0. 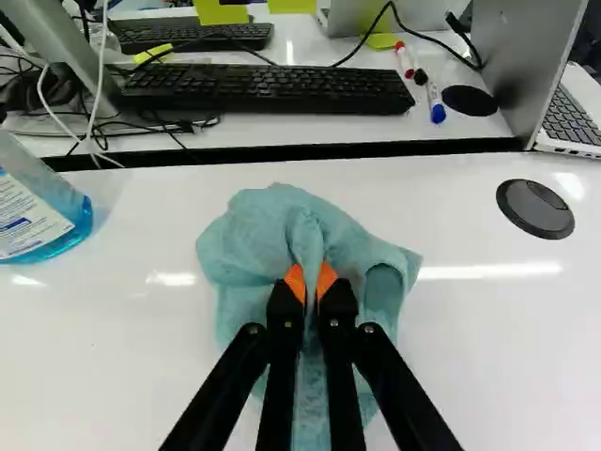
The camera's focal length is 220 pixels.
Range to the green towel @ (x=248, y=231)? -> roughly 7.3 in
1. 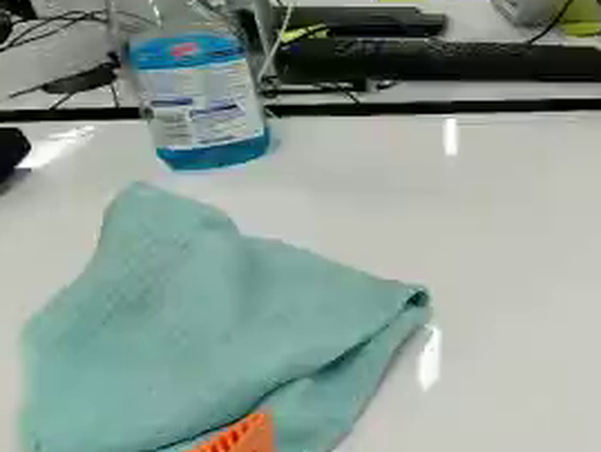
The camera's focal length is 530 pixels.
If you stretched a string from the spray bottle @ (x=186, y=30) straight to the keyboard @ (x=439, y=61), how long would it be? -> roughly 13.0 in
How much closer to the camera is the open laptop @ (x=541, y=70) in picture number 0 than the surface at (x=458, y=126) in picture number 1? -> 14.3 in
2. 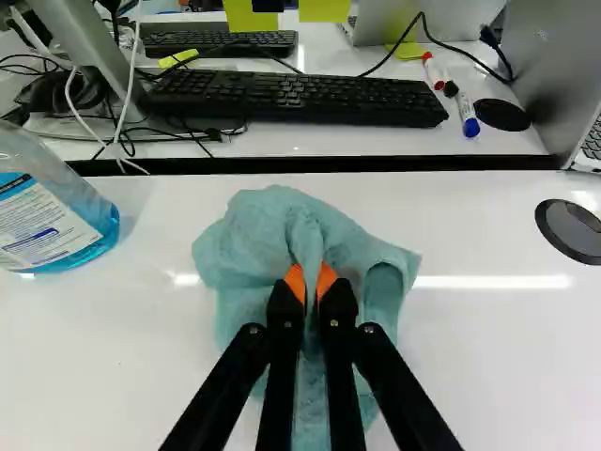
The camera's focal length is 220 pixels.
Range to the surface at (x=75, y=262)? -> roughly 8.6 in
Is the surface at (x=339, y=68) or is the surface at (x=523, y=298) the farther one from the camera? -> the surface at (x=339, y=68)
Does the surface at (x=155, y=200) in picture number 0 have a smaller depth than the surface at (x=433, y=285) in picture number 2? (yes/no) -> no
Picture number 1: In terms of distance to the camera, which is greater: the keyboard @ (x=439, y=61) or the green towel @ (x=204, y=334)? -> the keyboard
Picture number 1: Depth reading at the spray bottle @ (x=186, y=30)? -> roughly 20.8 in
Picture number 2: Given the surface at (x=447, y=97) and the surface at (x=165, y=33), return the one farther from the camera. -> the surface at (x=165, y=33)
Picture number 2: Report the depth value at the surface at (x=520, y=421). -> roughly 6.2 in
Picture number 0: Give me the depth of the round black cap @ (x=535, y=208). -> roughly 10.2 in
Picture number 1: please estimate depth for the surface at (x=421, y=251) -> roughly 15.9 in
